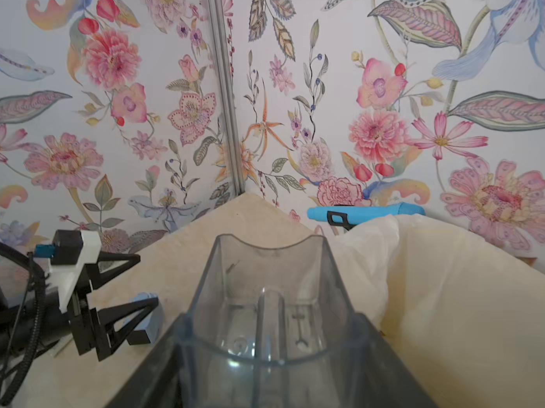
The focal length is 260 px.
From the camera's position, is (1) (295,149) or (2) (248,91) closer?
(1) (295,149)

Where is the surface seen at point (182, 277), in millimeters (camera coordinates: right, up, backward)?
(-242, -182, -715)

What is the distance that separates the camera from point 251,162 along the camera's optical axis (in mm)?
916

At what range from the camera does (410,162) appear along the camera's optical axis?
0.50m

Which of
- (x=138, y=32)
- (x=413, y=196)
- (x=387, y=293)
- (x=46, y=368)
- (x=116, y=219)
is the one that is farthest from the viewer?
(x=116, y=219)

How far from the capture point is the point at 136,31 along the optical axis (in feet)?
2.06

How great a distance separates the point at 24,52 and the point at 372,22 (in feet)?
2.28

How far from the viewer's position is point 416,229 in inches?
14.09

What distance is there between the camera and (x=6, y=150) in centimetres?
55.9

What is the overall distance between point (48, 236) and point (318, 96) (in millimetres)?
760

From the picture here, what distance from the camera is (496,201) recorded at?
0.42m

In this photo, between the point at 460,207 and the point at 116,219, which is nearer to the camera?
the point at 460,207

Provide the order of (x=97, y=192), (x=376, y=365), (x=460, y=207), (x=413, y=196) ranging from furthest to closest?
(x=97, y=192) > (x=413, y=196) > (x=460, y=207) > (x=376, y=365)

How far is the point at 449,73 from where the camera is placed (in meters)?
0.39

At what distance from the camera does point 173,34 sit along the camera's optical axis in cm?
68.6

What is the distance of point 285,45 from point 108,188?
1.950 ft

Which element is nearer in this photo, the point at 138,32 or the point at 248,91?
the point at 138,32

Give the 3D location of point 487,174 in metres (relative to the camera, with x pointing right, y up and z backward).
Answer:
(0.340, 0.045, -0.416)

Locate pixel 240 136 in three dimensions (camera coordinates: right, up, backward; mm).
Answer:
(-113, 223, -903)

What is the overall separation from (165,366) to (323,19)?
1.960 ft

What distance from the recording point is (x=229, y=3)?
0.69 m

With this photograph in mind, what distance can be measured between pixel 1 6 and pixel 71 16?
0.363ft

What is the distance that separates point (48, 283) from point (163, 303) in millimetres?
349
